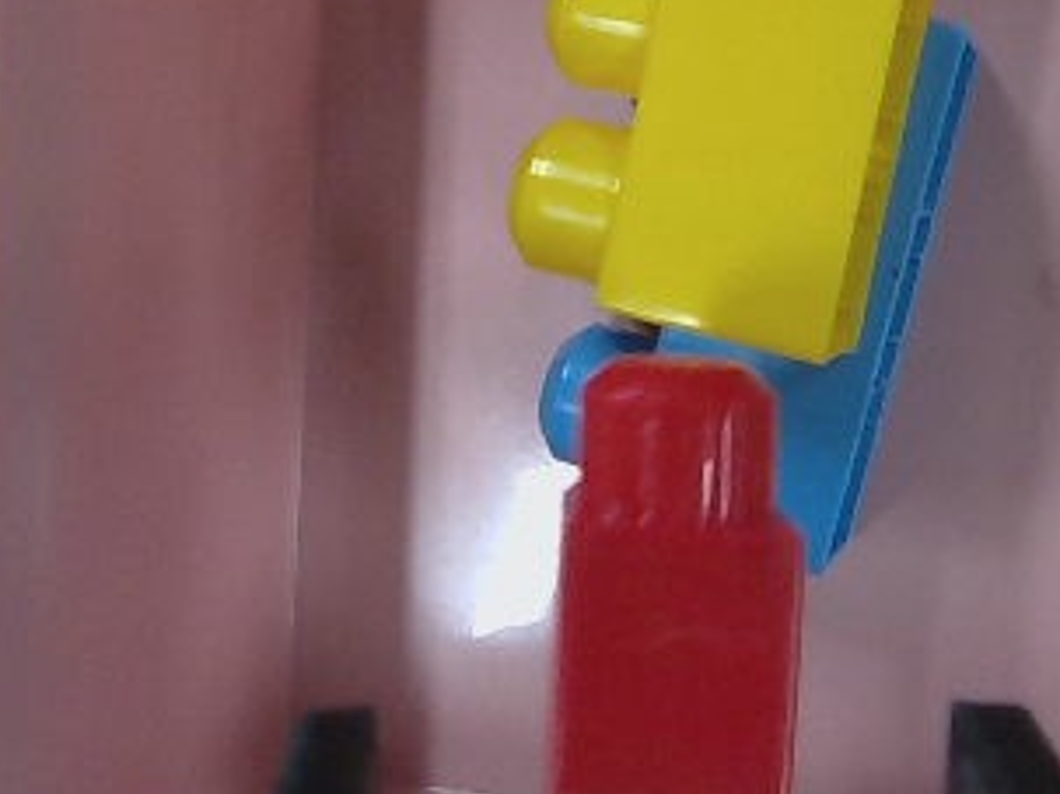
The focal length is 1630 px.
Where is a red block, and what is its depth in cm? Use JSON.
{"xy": [683, 557], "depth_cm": 21.2}
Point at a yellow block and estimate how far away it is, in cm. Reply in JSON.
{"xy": [722, 215], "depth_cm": 24.8}
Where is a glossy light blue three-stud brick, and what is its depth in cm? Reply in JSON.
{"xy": [830, 400], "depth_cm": 27.1}
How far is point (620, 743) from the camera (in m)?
0.211
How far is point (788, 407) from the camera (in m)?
0.272
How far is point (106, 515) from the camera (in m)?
0.276
